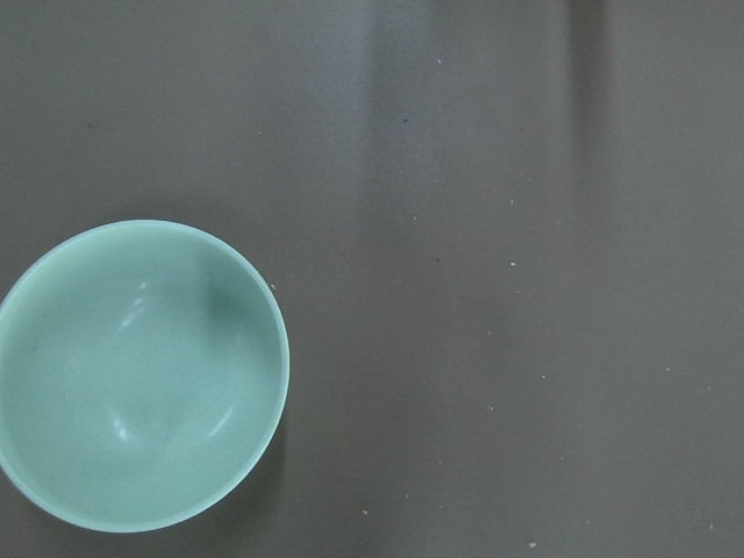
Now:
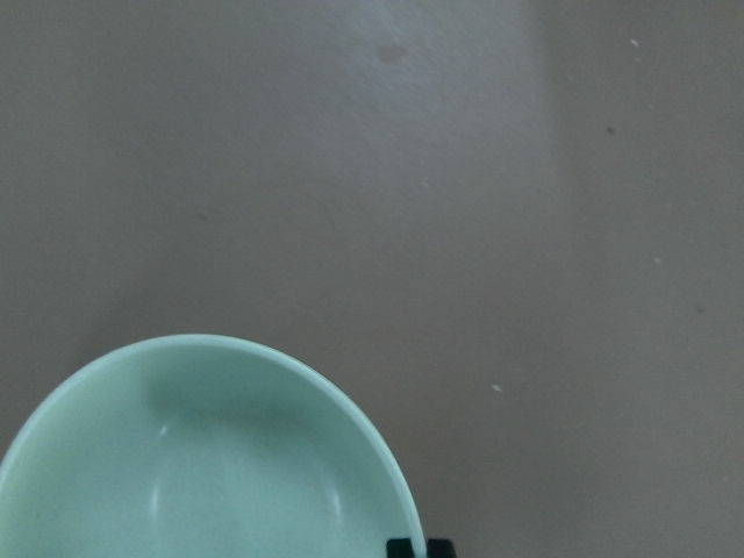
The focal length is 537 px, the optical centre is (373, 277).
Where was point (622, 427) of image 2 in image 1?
[308, 310]
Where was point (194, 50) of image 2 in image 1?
out of view
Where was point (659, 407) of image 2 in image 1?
[341, 301]
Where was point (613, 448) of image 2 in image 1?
[296, 323]
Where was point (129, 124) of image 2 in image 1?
out of view
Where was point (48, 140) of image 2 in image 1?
out of view
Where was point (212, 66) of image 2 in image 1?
out of view
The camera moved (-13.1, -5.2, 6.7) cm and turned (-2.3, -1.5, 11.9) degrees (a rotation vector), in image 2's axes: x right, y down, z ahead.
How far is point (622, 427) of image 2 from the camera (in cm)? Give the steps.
Match in image 1: (308, 310)
Lens distortion: small
Without the rotation = (308, 310) rotated by (2.3, 1.5, -11.9) degrees = (328, 300)
Parallax in x = 328 - 622 = -294 px
Pixels from centre = 328 - 373 = -45 px
Depth = (focal length * move right - pixels from centre * move ahead) / parallax = (537 * (-13.1) - (-45) * 6.7) / (-294) = (-7034.7 - (-301.5)) / (-294) = -6733.2 / (-294) = 22.9 cm
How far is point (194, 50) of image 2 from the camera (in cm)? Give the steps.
Match in image 1: out of view, so can't triangulate
Depth by eye ~ 25.7 cm
